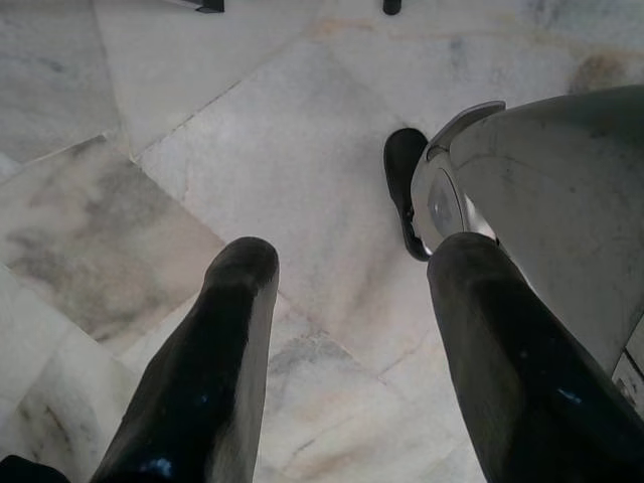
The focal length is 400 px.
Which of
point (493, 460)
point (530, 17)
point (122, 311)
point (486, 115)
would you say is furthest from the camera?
point (122, 311)

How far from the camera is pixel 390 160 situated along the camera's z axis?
576 millimetres

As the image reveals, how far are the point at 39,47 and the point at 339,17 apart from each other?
1.418 feet

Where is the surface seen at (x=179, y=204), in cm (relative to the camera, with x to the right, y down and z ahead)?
(-22.1, -5.6, 61.8)

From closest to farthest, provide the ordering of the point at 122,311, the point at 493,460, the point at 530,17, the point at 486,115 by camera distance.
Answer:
1. the point at 493,460
2. the point at 486,115
3. the point at 530,17
4. the point at 122,311

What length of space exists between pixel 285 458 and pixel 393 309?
34.0cm

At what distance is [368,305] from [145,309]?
1.199ft

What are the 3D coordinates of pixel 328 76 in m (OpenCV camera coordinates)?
(0.006, -0.229, 0.562)

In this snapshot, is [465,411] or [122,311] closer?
[465,411]

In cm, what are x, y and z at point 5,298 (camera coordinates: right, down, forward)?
(-54.5, 9.7, 68.5)

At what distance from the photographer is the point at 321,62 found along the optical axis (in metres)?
0.558

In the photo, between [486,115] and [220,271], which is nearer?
[220,271]

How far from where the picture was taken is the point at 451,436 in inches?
26.53

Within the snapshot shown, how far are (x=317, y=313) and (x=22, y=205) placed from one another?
502 mm

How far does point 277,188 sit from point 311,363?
0.947 feet

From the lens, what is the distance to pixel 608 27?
1.750 ft

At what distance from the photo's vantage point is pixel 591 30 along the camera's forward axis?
1.748ft

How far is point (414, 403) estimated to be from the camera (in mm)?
664

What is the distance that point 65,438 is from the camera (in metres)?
0.747

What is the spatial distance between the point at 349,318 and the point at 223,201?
26.5 centimetres

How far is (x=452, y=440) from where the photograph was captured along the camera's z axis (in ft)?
2.216

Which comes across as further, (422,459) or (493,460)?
(422,459)

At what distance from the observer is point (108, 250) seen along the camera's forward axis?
2.117 ft
